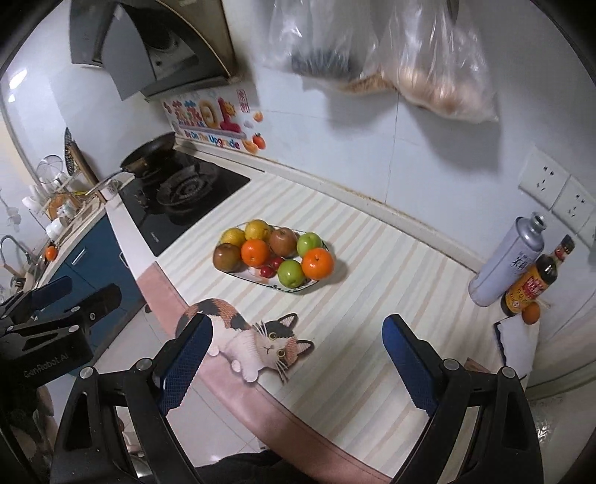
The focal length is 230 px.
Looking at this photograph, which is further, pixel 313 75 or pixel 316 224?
pixel 316 224

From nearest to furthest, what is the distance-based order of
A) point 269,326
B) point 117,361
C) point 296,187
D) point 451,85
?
point 451,85, point 269,326, point 296,187, point 117,361

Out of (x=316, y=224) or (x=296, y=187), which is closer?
(x=316, y=224)

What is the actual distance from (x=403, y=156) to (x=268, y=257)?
1.194 feet

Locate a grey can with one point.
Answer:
[507, 261]

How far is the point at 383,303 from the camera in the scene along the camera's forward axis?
1.452 feet

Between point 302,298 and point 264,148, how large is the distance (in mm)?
514

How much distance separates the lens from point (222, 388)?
37.4cm

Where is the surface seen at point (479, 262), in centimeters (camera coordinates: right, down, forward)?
(43.2, 2.1, 41.7)

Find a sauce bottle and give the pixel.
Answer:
(529, 283)

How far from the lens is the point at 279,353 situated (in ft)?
1.347

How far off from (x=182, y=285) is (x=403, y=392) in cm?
55.0

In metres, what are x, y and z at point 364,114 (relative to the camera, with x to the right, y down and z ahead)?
(0.141, -0.288, 0.400)

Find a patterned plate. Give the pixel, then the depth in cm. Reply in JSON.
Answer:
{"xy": [298, 290], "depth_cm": 45.8}

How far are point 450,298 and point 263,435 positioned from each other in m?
0.471

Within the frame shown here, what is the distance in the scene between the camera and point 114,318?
3.975 ft

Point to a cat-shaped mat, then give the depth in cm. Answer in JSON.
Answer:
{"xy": [253, 335], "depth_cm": 43.7}

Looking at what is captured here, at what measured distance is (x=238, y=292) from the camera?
0.502 m

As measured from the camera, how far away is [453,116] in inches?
8.45

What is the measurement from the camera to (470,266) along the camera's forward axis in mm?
444

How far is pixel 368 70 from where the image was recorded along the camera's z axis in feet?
0.904
